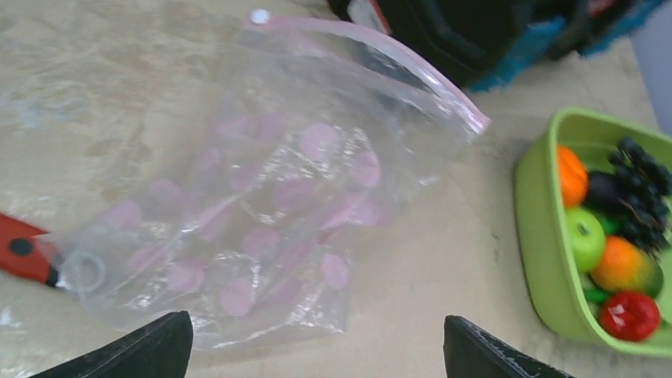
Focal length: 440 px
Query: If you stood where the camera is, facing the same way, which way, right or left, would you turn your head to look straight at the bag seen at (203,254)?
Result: Left
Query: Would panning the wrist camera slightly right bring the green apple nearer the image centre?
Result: Yes
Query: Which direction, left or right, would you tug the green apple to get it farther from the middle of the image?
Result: Right
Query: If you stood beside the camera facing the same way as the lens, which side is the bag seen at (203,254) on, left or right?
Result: Left
